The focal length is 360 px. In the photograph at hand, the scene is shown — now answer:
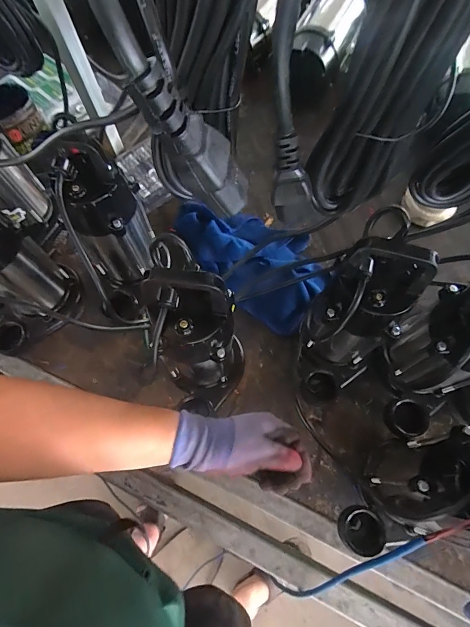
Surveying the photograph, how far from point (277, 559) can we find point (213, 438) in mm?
255

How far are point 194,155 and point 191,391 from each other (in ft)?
1.44

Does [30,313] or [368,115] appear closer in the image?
[368,115]

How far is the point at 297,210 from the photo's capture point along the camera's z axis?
0.737 ft

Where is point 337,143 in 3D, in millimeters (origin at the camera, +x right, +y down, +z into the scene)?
(72, -119, 252)

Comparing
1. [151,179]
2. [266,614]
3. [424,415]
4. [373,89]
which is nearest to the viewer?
[373,89]

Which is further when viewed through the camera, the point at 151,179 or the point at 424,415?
the point at 151,179

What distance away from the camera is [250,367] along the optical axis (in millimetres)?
618

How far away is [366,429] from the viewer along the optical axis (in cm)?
55.8

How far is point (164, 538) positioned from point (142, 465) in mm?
977

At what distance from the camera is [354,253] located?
0.34 metres

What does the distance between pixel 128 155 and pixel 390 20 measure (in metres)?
0.68

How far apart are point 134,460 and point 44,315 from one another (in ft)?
1.00

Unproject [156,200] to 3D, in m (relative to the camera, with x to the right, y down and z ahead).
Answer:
(-0.159, -0.230, 0.733)

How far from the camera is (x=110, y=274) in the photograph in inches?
23.63

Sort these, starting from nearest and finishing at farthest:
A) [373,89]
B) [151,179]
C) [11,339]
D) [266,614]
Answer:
[373,89] < [11,339] < [151,179] < [266,614]

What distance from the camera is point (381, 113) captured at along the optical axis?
224 millimetres

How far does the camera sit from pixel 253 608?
1010 mm

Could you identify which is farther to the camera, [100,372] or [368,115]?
[100,372]

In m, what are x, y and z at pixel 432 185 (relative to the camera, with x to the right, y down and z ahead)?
(0.167, -0.108, 0.304)

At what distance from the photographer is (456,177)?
0.965 ft

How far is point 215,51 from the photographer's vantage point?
7.92 inches

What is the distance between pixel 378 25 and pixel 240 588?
4.352 feet
